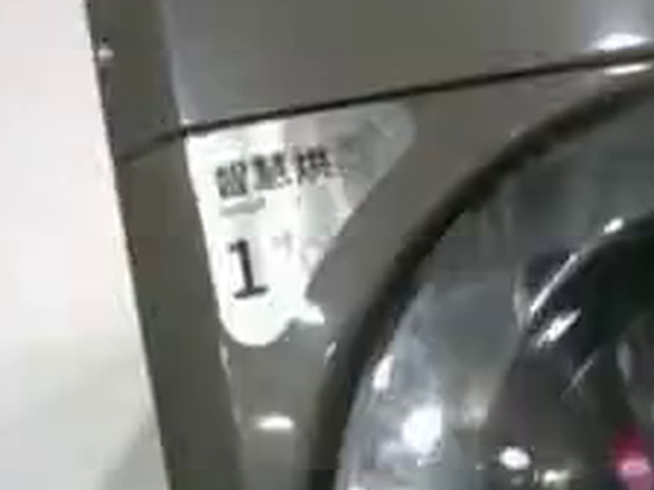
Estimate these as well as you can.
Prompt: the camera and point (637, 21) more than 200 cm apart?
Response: no

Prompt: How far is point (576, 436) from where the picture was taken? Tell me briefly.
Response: 53.5 cm.

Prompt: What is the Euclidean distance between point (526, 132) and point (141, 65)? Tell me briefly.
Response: Somewhere around 23.3 cm.

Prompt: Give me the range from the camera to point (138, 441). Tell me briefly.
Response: Maybe 140.6 cm.

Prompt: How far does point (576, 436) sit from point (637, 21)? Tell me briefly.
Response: Approximately 27.3 cm.

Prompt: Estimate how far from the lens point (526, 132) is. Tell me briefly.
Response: Looks like 58.7 cm.

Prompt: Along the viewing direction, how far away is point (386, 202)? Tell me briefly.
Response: About 57.3 cm.

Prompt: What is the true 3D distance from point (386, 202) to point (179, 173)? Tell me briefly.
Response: It comes to 11.9 cm.

